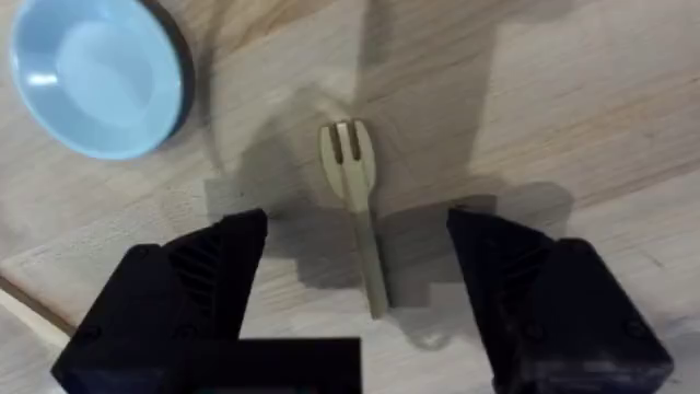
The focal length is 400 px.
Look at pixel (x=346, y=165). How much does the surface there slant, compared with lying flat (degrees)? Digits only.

3

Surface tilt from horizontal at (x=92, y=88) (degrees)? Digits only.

1

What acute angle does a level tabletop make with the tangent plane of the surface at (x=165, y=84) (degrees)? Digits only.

22

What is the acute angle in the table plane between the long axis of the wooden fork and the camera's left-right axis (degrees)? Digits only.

74

